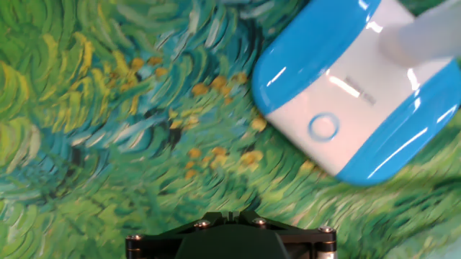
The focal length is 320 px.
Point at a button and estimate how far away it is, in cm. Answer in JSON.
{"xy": [324, 124], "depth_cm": 30.3}
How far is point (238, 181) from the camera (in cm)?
33.8
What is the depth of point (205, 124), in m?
0.332
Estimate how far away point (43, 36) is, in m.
0.325
